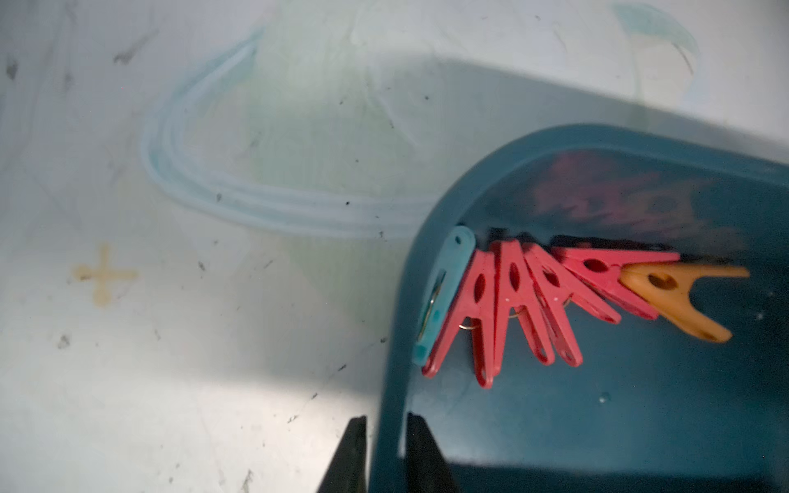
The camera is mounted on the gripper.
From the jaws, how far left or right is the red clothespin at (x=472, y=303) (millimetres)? Estimate: 37 mm right.
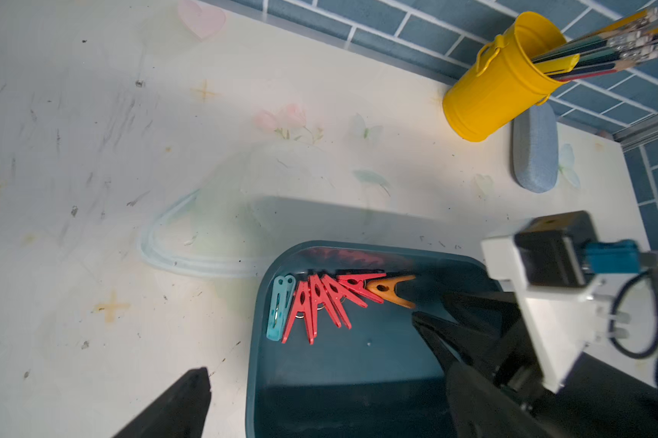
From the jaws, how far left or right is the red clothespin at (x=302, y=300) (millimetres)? Estimate: 25 mm left.
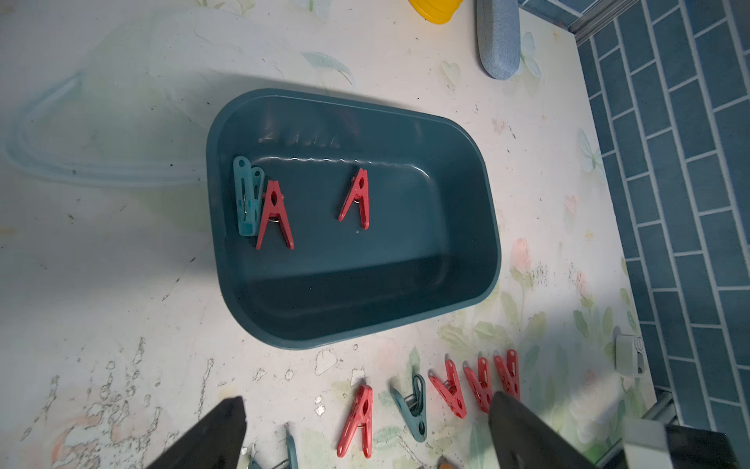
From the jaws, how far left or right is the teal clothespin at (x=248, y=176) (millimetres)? Estimate: 92 mm left.
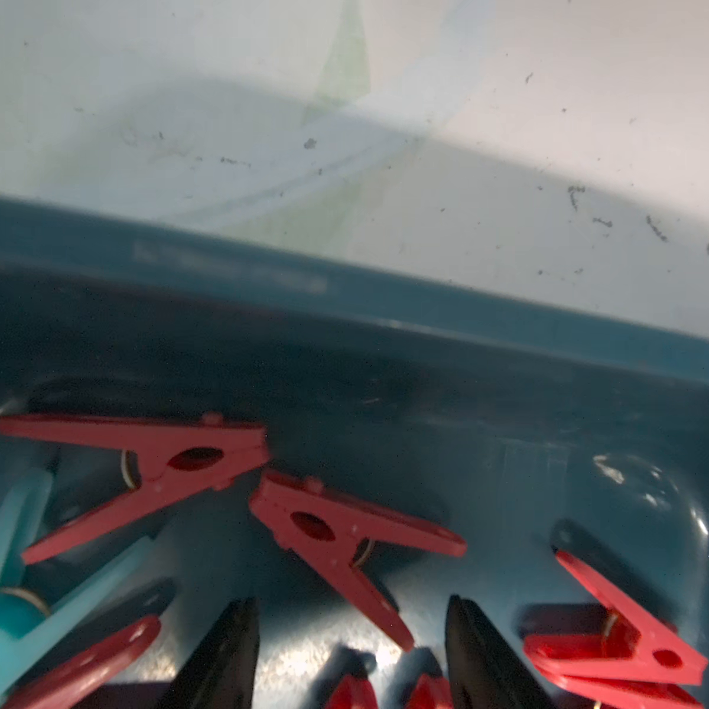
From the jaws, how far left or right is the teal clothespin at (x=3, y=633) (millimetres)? Estimate: 74 mm left.
